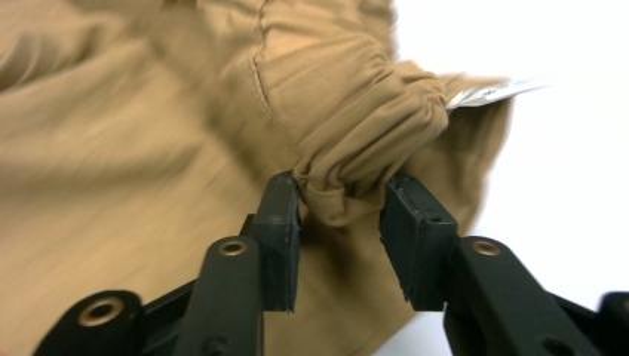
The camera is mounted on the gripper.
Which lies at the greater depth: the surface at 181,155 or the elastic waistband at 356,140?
The surface at 181,155
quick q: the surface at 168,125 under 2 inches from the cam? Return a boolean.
False
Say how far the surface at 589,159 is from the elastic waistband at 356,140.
5.8 inches
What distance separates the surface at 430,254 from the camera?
2.8 inches
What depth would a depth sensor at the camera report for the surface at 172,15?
6.6 inches
